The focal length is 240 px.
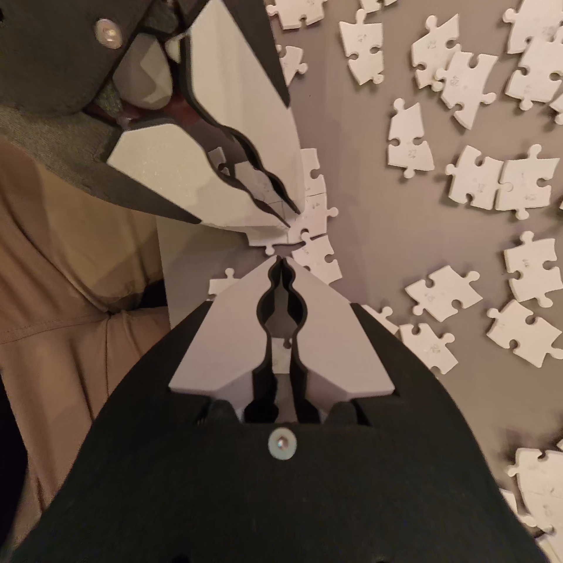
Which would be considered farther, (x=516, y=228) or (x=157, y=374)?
(x=516, y=228)

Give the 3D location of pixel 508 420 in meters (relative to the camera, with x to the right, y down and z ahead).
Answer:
(0.131, 0.080, 0.136)

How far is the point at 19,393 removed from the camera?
0.618 feet

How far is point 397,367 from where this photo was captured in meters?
0.07

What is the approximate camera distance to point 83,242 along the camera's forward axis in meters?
0.23

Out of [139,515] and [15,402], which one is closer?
[139,515]

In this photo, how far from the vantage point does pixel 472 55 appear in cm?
13.9

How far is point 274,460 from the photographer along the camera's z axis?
4.7 cm

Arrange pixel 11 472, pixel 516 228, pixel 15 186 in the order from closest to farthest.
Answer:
pixel 516 228
pixel 11 472
pixel 15 186

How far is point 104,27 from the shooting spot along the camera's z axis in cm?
6.5

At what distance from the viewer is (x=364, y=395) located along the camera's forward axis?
0.06 meters

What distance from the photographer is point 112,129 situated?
0.264ft

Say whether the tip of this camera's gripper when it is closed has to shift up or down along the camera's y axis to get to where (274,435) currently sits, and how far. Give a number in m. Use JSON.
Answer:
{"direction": "down", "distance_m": 0.049}

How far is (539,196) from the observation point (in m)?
0.13

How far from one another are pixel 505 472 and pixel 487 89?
0.733ft

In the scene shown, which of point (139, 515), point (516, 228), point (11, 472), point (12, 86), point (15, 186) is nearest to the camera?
point (139, 515)

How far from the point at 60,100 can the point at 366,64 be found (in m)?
0.16

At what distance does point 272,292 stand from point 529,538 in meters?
0.09

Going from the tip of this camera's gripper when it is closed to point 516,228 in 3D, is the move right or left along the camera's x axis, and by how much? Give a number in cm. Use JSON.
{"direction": "right", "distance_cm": 13.5}

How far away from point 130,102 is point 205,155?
3.3cm

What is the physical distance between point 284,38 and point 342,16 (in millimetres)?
38

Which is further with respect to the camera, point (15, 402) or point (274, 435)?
point (15, 402)

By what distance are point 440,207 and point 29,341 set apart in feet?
1.08

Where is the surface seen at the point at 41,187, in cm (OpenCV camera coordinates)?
(-22.0, -8.6, 21.7)

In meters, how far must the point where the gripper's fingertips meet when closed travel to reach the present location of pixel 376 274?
0.06

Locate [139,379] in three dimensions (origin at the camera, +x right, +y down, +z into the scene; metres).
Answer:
(-0.040, 0.027, 0.066)

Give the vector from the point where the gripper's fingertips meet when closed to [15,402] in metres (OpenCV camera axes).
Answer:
(-0.210, 0.110, 0.033)
